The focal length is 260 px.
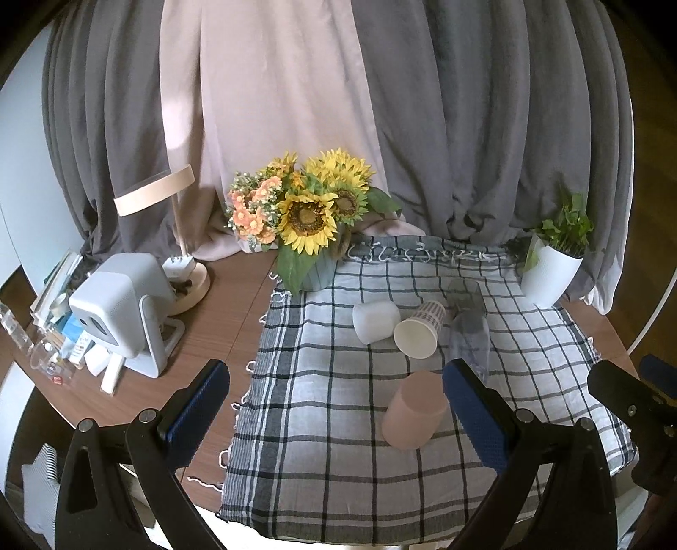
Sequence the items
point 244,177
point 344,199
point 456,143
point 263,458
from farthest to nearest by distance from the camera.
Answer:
point 456,143 > point 344,199 > point 244,177 > point 263,458

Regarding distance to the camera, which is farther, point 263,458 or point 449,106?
point 449,106

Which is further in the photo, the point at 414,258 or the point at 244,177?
the point at 414,258

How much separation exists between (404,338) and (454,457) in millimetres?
204

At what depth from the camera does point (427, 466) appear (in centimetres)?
26.2

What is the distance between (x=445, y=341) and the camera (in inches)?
16.65

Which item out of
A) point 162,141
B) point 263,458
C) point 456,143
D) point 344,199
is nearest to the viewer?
point 263,458

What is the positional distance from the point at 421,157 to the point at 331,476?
58.5 centimetres

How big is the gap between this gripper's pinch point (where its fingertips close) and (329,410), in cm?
24.9

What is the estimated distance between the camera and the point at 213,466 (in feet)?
0.857

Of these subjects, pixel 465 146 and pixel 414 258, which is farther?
pixel 414 258

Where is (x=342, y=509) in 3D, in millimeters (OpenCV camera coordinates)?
(7, 263, 225)

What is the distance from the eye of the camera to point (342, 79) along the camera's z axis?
0.378 m

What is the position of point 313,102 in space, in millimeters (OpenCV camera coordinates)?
(-45, -378, 434)

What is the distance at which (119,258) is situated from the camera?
1.118 feet

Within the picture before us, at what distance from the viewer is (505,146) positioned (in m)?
0.394

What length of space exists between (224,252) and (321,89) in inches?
19.09

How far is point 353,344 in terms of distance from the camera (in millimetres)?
429

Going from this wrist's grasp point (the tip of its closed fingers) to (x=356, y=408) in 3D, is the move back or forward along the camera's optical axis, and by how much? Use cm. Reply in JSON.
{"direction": "forward", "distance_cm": 20.7}

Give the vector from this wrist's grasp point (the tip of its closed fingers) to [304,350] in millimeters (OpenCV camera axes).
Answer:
(-52, 70, 285)

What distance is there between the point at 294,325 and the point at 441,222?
42.1cm

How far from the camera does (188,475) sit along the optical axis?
0.244m

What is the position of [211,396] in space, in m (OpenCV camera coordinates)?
(-0.049, 0.043, 0.088)

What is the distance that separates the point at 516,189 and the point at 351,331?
1.603ft

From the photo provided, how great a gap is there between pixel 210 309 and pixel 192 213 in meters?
0.300

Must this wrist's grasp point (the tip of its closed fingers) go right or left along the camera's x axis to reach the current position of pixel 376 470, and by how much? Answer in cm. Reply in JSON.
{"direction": "right", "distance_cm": 5.2}

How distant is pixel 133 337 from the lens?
305mm
